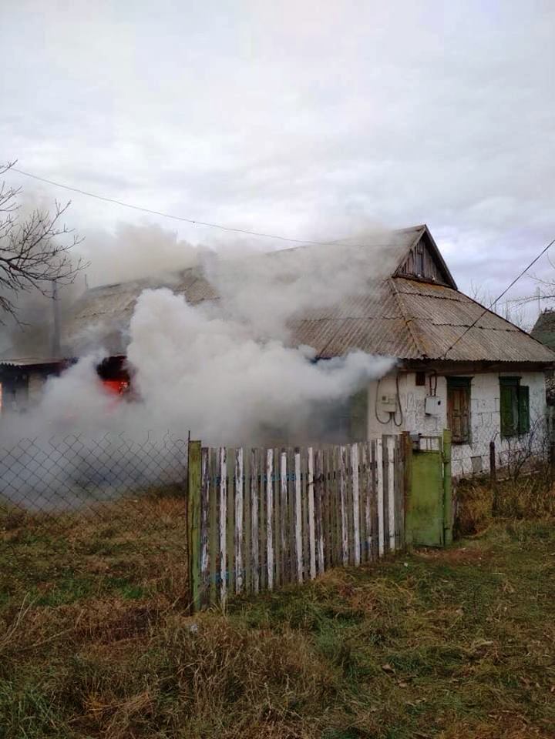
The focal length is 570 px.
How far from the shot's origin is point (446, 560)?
657 cm

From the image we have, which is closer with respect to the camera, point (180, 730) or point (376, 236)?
point (180, 730)

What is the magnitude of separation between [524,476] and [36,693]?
415 inches

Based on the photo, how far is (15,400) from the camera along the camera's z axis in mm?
16750

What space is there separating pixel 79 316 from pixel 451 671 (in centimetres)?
1789

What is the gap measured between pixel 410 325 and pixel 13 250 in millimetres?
7462

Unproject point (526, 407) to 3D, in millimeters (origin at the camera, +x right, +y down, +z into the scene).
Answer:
(6559, 1004, 14969)

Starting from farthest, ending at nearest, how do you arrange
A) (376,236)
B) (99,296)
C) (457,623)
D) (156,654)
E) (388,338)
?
(99,296) → (376,236) → (388,338) → (457,623) → (156,654)

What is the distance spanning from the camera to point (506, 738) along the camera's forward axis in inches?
124

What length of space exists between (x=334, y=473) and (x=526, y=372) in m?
11.1

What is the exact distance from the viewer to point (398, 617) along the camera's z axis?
4.74 metres

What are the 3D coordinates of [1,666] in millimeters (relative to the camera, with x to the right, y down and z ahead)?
(-1663, 1788, 3424)

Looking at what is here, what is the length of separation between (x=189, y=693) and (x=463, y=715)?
5.33ft

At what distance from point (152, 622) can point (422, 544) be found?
12.8 feet

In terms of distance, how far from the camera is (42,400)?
41.0ft

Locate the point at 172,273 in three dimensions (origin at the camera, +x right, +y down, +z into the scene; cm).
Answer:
(-350, -320, 1895)

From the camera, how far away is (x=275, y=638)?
372cm

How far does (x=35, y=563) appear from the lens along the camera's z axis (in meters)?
5.87

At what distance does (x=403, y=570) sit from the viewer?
611 cm

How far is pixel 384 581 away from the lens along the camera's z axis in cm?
562

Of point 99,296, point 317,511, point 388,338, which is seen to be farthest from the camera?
point 99,296

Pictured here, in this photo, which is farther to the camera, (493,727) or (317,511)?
(317,511)
